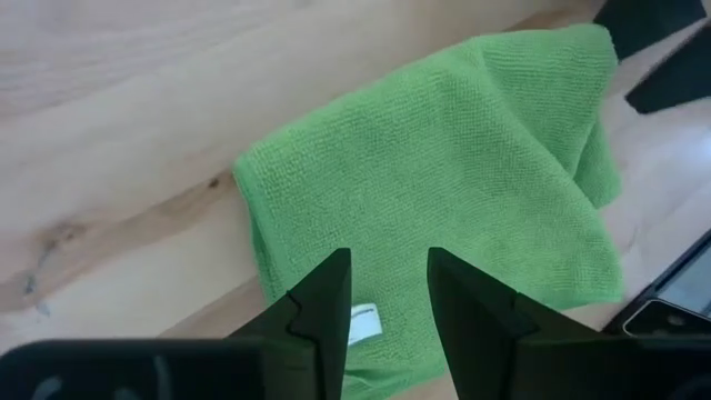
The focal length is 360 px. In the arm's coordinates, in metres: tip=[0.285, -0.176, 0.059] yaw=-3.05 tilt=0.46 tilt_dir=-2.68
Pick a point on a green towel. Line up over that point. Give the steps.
Green towel: pixel (452, 160)
Where the gripper would land: (332, 227)
Gap right in the image: about 0.060 m
Gap up in the image: about 0.027 m
Image right, in the arm's axes = (cos(yaw), sin(yaw)) = (cos(-3.05), sin(-3.05)) = (-0.996, -0.091)
Image up, in the arm's axes = (-sin(yaw), cos(yaw)) = (0.091, -0.996)
Move = gap right * image right + gap up * image up = 0.060 * (-0.996, -0.091) + 0.027 * (0.091, -0.996) = (-0.057, -0.032) m
Target = tip + move = (0.285, -0.176) + (-0.057, -0.032) = (0.228, -0.208) m
Length of the move = sqrt((-0.057)^2 + (-0.032)^2) = 0.065 m
Lined up before the move (within 0.02 m)? 0.065 >= 0.02, so no
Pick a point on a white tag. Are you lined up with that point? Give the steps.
White tag: pixel (367, 328)
Where the gripper would land: (332, 227)
Gap right in the image: about 0.015 m
Gap up in the image: about -0.050 m
Image right, in the arm's axes = (cos(yaw), sin(yaw)) = (cos(-3.05), sin(-3.05)) = (-0.996, -0.091)
Image up, in the arm's axes = (-sin(yaw), cos(yaw)) = (0.091, -0.996)
Move = gap right * image right + gap up * image up = 0.015 * (-0.996, -0.091) + (-0.050) * (0.091, -0.996) = (-0.019, 0.048) m
Target = tip + move = (0.285, -0.176) + (-0.019, 0.048) = (0.266, -0.128) m
Length of the move = sqrt((-0.019)^2 + 0.048^2) = 0.052 m
Lined up (within 0.02 m)? 0.052 >= 0.02, so no
